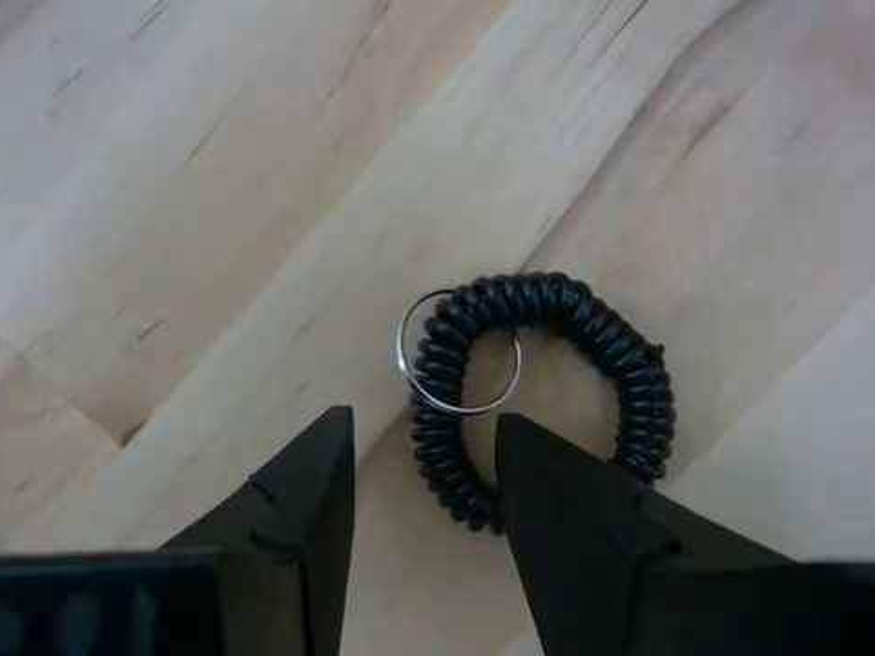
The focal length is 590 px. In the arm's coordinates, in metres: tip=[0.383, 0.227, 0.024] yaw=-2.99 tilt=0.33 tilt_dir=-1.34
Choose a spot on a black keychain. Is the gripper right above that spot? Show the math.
Black keychain: pixel (540, 394)
Where the gripper would land: (428, 421)
Gap right in the image ≈ 0.025 m
Gap up in the image ≈ 0.004 m
Image right, in the arm's axes = (cos(yaw), sin(yaw)) = (cos(-2.99), sin(-2.99)) = (-0.989, -0.151)
Image up, in the arm's axes = (-sin(yaw), cos(yaw)) = (0.151, -0.989)
Move = gap right · image right + gap up · image up = 0.025 · (-0.989, -0.151) + 0.004 · (0.151, -0.989) = (-0.024, -0.008) m
Target = tip + move = (0.383, 0.227) + (-0.024, -0.008) = (0.359, 0.219) m
Distance to move = √((-0.024)² + (-0.008)²) = 0.025 m
Lined up (within 0.02 m)? 0.025 ≥ 0.02, so no
